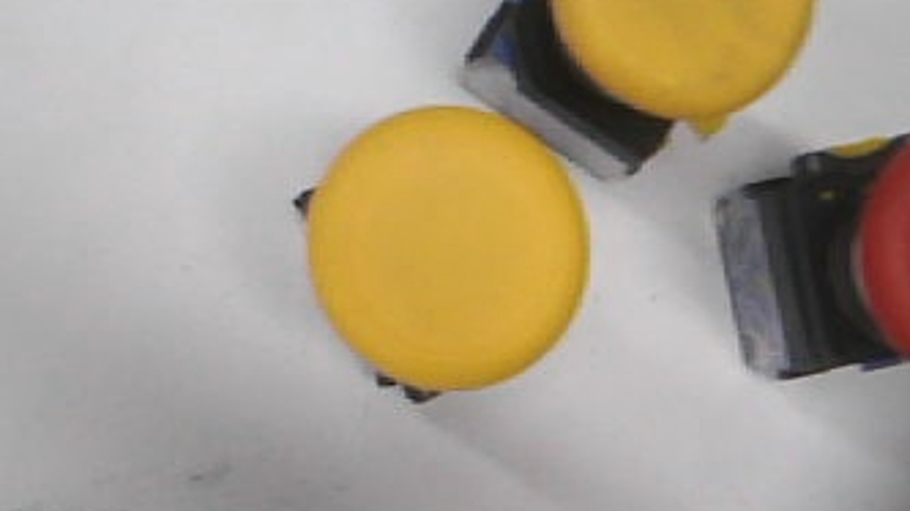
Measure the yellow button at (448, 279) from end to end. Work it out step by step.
Physical size ≈ 3.8 cm
Opposite edges: (448, 107), (448, 389)
Size in pixels = 389 − 107 = 282 px
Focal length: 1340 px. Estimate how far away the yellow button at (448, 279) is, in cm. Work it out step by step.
Depth = focal length × physical size / size in pixels = 1340 × 3.8 / 282 = 18.1 cm
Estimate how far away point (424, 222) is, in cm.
18.0
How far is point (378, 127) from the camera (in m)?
0.181
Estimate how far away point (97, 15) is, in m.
0.245
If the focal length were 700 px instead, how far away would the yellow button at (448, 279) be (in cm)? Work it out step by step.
Depth = focal length × physical size / size in pixels = 700 × 3.8 / 282 = 9.4 cm
